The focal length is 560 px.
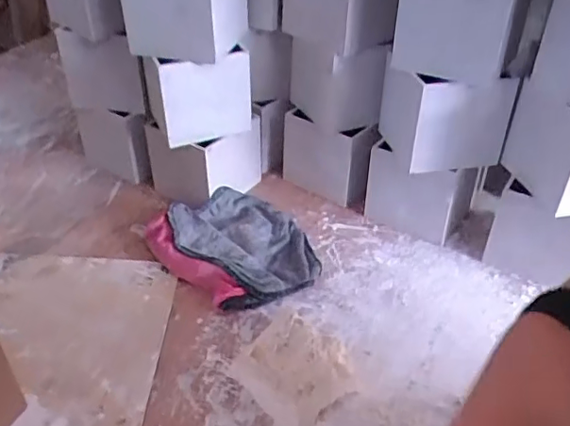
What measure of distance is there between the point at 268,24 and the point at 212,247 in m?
0.317

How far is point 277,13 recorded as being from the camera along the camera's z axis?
77.0cm

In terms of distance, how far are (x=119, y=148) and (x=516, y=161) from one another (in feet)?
1.790

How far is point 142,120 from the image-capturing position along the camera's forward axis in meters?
0.778

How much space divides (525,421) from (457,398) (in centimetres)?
28.1

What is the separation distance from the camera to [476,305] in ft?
2.051

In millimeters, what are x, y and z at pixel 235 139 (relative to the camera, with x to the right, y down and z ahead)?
(-65, -98, 735)

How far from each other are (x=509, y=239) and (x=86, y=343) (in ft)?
1.514

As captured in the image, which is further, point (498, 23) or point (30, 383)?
point (498, 23)

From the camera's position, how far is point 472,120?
2.025 ft

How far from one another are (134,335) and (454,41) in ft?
1.739

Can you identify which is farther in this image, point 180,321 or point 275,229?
point 275,229

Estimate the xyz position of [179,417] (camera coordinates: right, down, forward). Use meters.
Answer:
(-0.097, 0.190, 0.514)

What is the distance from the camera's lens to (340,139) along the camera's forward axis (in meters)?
0.746

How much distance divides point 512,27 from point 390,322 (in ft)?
1.085

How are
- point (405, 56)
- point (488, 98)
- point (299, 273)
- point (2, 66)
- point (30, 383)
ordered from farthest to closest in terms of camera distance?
point (2, 66)
point (405, 56)
point (299, 273)
point (488, 98)
point (30, 383)

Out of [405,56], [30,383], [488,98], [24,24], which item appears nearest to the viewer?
[30,383]

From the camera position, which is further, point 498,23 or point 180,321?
point 498,23

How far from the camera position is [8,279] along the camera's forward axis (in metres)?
0.642

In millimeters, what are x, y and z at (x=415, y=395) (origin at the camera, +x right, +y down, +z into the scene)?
(125, 174, 537)

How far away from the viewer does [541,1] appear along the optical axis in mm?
578

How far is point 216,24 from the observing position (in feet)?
2.707

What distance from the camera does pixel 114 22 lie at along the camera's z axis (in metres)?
0.690
